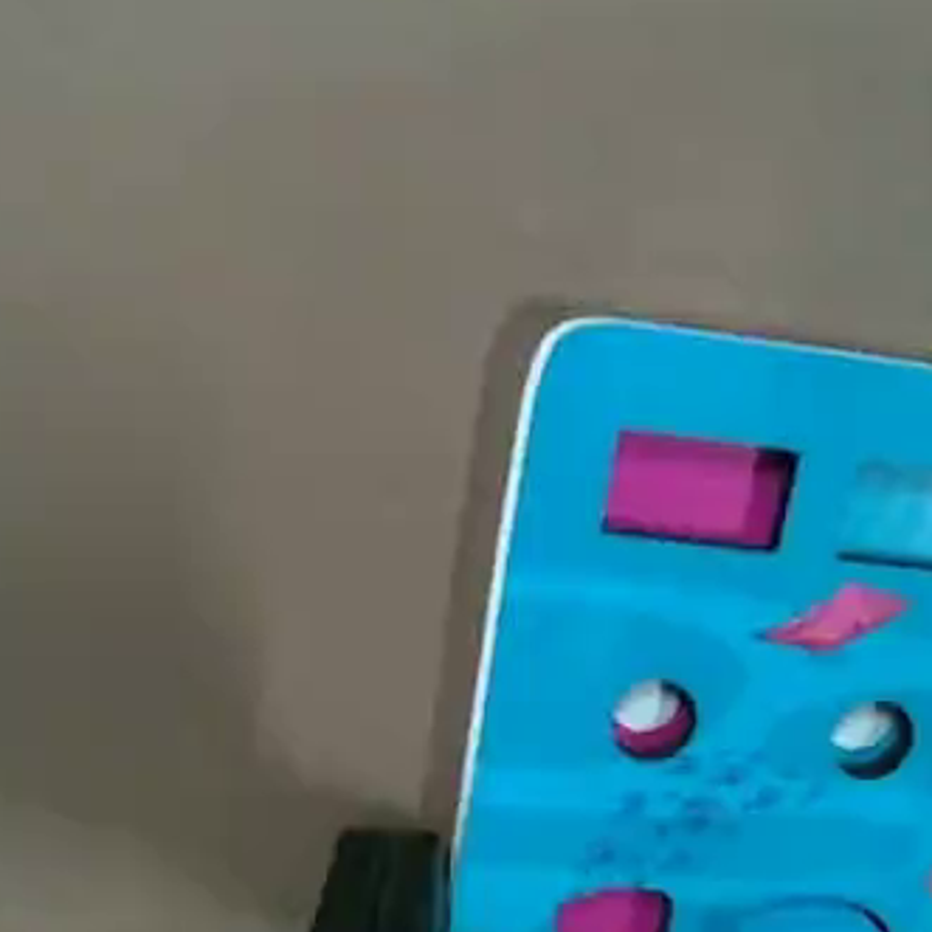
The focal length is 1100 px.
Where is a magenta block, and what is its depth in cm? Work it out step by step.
Position in the image: (679, 485)
Edge pixels: (611, 479), (784, 502)
Size in the image = sqrt((784 - 611)^2 + (502 - 479)^2) = 175 px
True size ≈ 2.4 cm
Distance = focal length * true size / size in the image = 1100 * 2.4 / 175 = 15.1 cm
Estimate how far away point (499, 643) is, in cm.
14.5
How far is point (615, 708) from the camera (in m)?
0.152
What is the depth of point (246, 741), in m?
0.154
